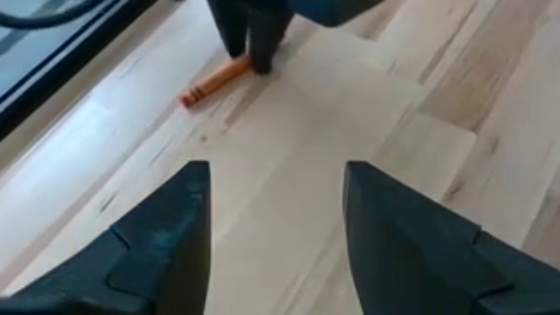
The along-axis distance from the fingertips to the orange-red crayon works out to 282 millimeters.
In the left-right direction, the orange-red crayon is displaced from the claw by 7 millimeters to the left.
